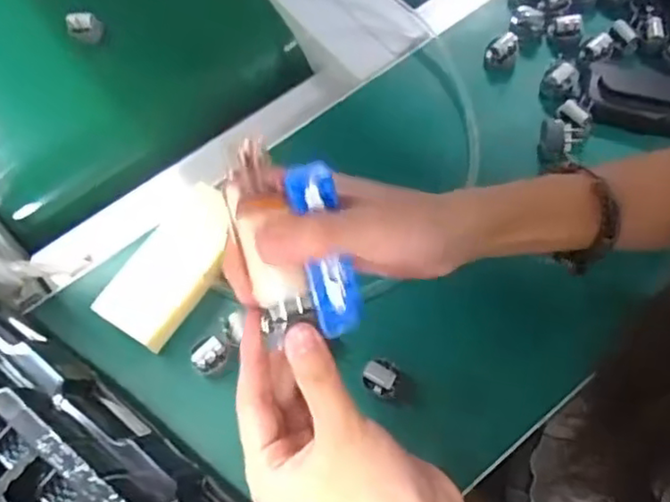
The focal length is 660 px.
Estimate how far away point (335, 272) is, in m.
0.297
